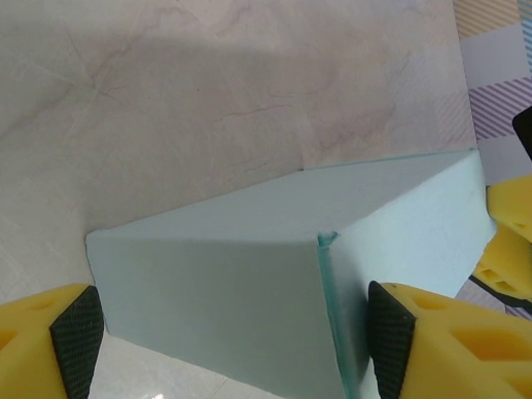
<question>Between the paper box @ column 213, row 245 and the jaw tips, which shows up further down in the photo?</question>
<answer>The jaw tips.</answer>
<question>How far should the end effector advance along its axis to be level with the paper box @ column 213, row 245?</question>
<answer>About 1.6 centimetres.</answer>
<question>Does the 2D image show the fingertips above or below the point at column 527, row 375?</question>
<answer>Above.</answer>
